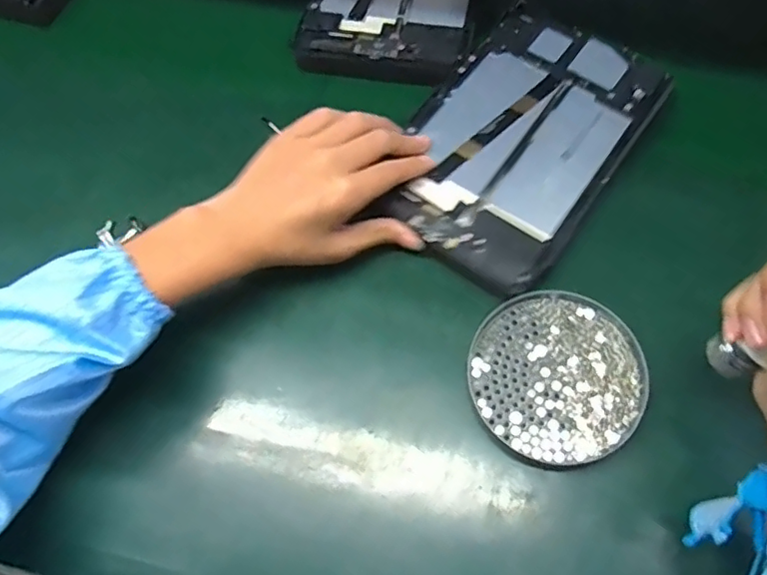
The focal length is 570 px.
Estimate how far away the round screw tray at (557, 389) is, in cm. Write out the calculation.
Opposite edges: (467, 378), (649, 378)
Physical span ≈ 12.1 cm
Apparent span = 649 - 467 = 182 px
Distance = focal length × physical span / apparent span = 570 × 12.1 / 182 = 37.9 cm
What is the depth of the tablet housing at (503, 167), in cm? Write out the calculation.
Opposite edges: (592, 34), (439, 259)
Physical span ≈ 21.1 cm
Apparent span = √((592 - 439)² + (259 - 34)²) = 272 px
Distance = focal length × physical span / apparent span = 570 × 21.1 / 272 = 44.2 cm
